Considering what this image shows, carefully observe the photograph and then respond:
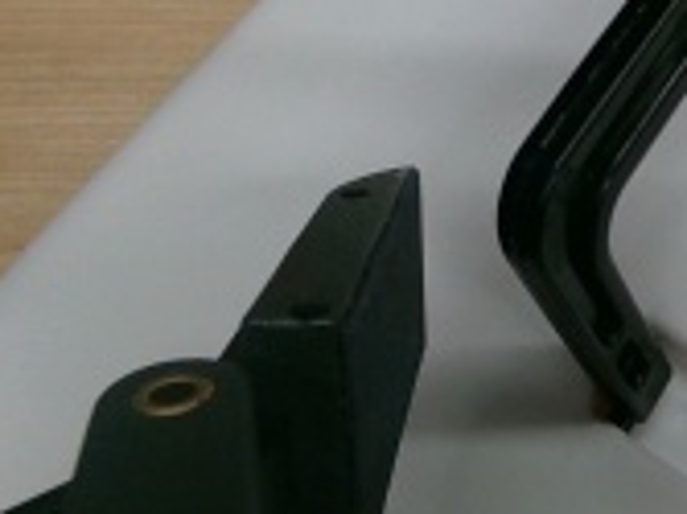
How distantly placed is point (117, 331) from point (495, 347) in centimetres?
5.4

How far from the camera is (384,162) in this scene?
0.14 meters

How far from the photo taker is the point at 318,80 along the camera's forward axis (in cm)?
14.8

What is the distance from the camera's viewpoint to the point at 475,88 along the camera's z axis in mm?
143

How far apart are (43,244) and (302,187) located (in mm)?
39

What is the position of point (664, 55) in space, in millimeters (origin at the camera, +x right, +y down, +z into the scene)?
(37, -23, 98)

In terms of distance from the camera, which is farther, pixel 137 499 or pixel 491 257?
pixel 491 257

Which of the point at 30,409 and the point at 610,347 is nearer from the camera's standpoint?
the point at 610,347

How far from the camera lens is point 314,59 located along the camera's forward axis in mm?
149

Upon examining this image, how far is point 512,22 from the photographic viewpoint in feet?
0.48

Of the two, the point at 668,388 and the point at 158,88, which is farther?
the point at 158,88

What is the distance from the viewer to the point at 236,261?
5.47 inches

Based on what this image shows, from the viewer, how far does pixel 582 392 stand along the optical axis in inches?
4.86

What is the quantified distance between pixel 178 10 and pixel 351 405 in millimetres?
132

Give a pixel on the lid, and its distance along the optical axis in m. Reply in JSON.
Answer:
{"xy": [281, 67], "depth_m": 0.149}

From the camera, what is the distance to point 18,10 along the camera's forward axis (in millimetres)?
193

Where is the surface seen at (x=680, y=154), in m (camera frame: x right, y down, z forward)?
(0.052, -0.016, 0.132)

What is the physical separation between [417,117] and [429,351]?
1.50 inches
